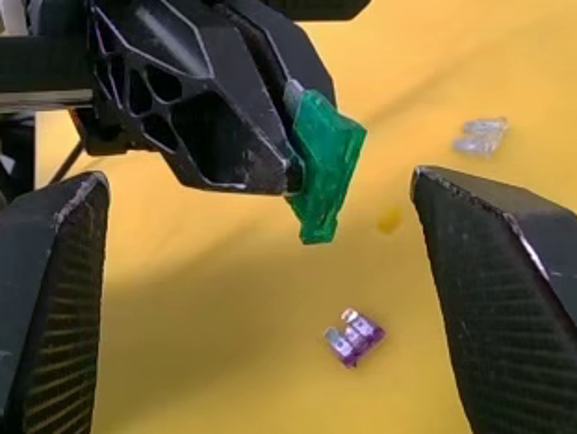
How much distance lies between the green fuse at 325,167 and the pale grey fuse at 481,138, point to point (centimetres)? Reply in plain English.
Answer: The direct distance between the green fuse at 325,167 and the pale grey fuse at 481,138 works out to 24.1cm.
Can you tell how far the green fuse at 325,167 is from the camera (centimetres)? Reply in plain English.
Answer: The green fuse at 325,167 lies at roughly 10.1cm from the camera.
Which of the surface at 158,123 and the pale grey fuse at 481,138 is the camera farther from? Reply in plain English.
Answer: Given the surface at 158,123 and the pale grey fuse at 481,138, the farther one from the lens is the pale grey fuse at 481,138.
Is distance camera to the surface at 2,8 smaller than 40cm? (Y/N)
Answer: Y
